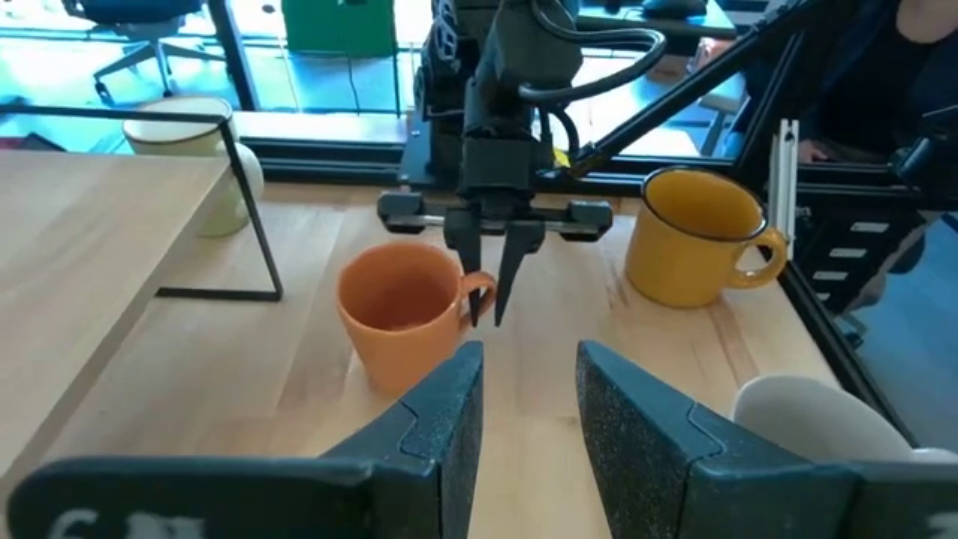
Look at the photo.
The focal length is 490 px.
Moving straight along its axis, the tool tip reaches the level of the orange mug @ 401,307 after 11 inches.
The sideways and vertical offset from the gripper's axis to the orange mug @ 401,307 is 3 inches to the left and 4 inches down.
